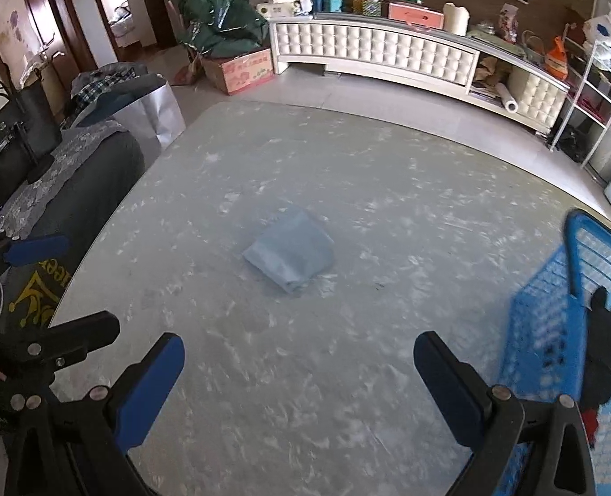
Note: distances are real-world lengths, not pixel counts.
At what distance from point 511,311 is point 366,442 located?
0.685 ft

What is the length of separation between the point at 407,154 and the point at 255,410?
38.9 centimetres

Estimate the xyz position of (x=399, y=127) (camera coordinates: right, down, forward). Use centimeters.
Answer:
(16.2, -20.7, 41.9)

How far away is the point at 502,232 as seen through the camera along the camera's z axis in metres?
0.30

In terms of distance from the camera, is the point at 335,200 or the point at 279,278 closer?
the point at 279,278

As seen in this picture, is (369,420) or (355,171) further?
(355,171)

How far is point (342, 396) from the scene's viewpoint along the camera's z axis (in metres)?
0.21

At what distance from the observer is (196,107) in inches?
51.96

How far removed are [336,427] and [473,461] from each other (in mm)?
193

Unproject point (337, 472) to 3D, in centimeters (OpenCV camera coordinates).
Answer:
(2.9, 19.2, 17.7)

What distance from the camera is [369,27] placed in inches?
41.85

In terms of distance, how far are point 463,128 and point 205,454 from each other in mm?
1522

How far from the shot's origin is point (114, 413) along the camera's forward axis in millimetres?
52

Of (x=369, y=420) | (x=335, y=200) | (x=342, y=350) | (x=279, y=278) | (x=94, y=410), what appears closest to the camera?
(x=94, y=410)

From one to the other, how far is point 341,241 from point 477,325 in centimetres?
17.7

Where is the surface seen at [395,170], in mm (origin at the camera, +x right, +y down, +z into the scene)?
(127, -110, 362)

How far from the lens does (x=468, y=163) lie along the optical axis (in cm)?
37.1

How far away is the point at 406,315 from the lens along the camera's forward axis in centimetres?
25.2

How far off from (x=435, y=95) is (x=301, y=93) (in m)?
0.77

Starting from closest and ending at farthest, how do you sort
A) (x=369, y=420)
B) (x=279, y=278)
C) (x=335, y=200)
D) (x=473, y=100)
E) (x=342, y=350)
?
(x=369, y=420) → (x=342, y=350) → (x=279, y=278) → (x=335, y=200) → (x=473, y=100)

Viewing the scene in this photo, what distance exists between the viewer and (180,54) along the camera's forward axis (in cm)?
213.2

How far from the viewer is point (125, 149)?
0.55 meters

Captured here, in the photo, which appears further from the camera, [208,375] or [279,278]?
[279,278]
